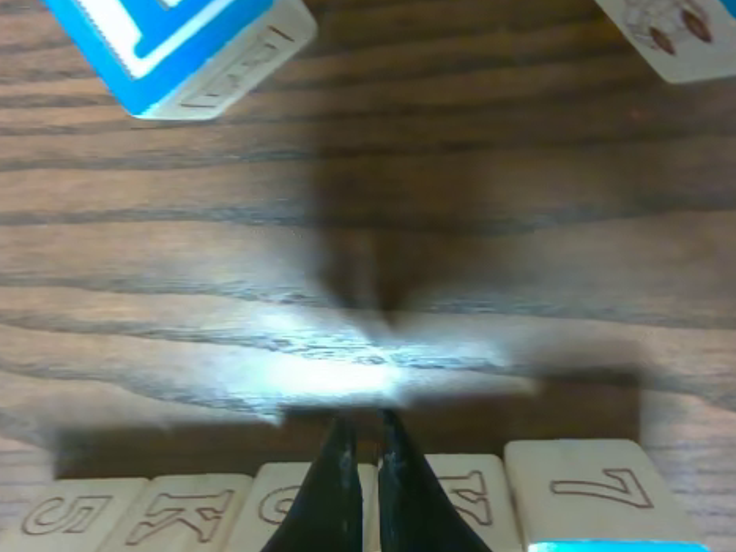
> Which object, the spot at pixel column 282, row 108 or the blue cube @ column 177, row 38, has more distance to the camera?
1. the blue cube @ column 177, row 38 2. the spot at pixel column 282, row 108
2.
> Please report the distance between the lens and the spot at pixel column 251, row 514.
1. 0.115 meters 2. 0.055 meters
1.
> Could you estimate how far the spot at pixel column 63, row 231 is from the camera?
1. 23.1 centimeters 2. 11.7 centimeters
2.
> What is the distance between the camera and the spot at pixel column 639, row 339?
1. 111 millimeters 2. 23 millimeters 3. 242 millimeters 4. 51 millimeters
1.
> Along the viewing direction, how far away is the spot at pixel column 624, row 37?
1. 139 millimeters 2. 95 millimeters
2.
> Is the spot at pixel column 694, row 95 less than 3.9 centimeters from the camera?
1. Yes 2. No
2.
